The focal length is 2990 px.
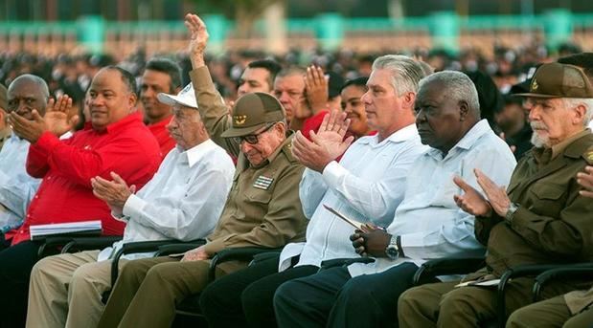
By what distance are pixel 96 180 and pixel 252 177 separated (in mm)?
1237

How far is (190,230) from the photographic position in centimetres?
1745

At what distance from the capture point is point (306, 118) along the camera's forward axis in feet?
66.1

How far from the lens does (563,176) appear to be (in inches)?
529

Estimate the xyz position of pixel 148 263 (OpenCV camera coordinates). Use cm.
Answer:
(-83, 56, 1678)

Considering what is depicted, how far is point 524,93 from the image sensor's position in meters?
15.4

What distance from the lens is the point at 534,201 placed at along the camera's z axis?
13.6 meters

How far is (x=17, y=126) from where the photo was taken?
19.0 metres

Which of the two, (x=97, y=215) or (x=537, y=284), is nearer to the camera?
(x=537, y=284)

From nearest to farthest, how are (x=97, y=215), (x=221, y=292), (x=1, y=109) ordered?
(x=221, y=292), (x=97, y=215), (x=1, y=109)

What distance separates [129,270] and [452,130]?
2.71 m

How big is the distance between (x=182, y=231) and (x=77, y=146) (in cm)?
223

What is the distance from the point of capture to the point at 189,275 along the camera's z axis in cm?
1627

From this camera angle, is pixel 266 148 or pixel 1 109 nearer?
pixel 266 148

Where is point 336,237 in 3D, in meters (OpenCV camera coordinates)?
(0.21, 0.38, 15.55)

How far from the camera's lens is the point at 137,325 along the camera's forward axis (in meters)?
16.1

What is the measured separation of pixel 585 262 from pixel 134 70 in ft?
135

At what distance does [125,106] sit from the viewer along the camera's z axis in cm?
1944

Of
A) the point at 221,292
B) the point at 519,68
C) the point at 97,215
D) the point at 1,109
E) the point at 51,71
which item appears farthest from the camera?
the point at 51,71

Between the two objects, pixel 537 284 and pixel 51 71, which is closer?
pixel 537 284

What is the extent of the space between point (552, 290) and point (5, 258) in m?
6.31

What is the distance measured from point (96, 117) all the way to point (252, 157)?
2.75 metres

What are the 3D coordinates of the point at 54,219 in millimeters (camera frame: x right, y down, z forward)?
(-1532, 351, 18922)
